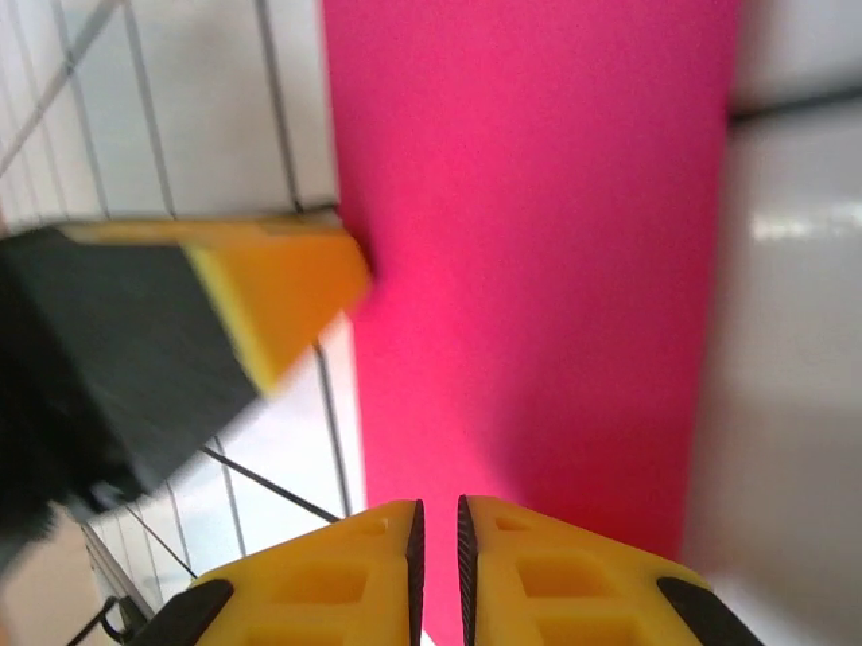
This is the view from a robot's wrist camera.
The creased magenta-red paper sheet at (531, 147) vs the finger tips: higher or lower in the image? higher
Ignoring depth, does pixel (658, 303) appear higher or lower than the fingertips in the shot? higher
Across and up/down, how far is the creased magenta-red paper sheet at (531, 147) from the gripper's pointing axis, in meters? 0.016 m right and 0.059 m up
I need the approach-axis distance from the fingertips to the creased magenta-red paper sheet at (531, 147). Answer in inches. approx. 1.2 in
